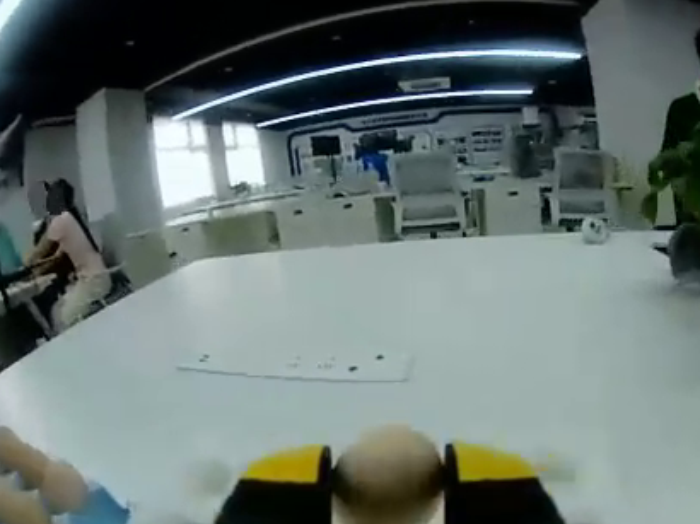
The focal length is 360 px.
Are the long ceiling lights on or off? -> On
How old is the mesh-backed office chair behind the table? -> I can't tell the chair's age from the photo.
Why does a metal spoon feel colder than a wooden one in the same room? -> Metal conducts heat away from your hand faster than wood does.
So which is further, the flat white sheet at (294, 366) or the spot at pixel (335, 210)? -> That's the spot at pixel (335, 210).
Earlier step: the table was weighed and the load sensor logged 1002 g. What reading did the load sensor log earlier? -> 1002 g
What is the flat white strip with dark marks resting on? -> The white table
